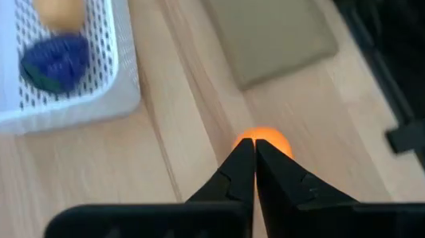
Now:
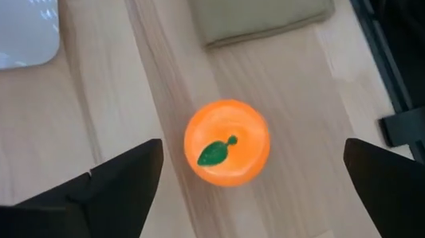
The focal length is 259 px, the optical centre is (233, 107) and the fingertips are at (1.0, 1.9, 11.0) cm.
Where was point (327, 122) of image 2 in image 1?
[340, 138]
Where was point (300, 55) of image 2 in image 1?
[313, 86]
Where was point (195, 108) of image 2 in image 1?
[235, 135]
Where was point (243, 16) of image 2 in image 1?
[267, 61]
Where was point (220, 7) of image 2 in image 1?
[250, 57]
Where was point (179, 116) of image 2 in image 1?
[224, 142]
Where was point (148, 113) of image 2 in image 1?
[203, 141]
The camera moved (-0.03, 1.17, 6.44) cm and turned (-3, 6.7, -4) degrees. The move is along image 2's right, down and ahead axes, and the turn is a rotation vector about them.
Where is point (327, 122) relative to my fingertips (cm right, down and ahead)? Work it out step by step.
Same point in image 1: (340, 138)
Lens distortion: small
Corrected for the turn = (340, 138) rotated by (3, -6.7, 4) degrees = (304, 129)
Disparity in x = 304 - 327 = -23 px
Pixels from centre = 304 - 233 = 71 px
Depth = (focal length · move right - pixels from centre · move ahead) / disparity = (259 · (-0.03) - 71 · 6.44) / (-23) = (-7.77 - 457.24) / (-23) = -465.01 / (-23) = 20.2 cm
Right of the camera = (x - centre x) · depth / focal length = (327 - 233) · 20.2 / 259 = 7.3 cm
Down from the camera = (y - centre y) · depth / focal length = (122 - 107) · 20.2 / 259 = 1.2 cm
Offset = (right, down, depth) - fingertips = (7.3, 1.2, 20.2) - (1.0, 1.9, 11.0) = (6.3, -0.7, 9.2) cm
If I closed now, would that point be between the fingertips? no
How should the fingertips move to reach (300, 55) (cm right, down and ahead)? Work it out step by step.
Same point in image 1: (313, 86)
Lens distortion: small
Corrected for the turn = (313, 86) rotated by (3, -6.7, 4) degrees = (283, 78)
Disparity in y = 78 - 55 = 23 px
Pixels from centre = 78 - 107 = -29 px
Depth = (focal length · move down - pixels from centre · move ahead) / disparity = (259 · 1.17 - (-29) · 6.44) / 23 = (303.03 - (-186.76)) / 23 = 489.79 / 23 = 21.3 cm
Right of the camera = (x - centre x) · depth / focal length = (300 - 233) · 21.3 / 259 = 5.5 cm
Down from the camera = (y - centre y) · depth / focal length = (55 - 107) · 21.3 / 259 = -4.3 cm
Offset = (right, down, depth) - fingertips = (5.5, -4.3, 21.3) - (1.0, 1.9, 11.0) = (4.5, -6.2, 10.3) cm
If I closed now, would that point be between the fingertips? no
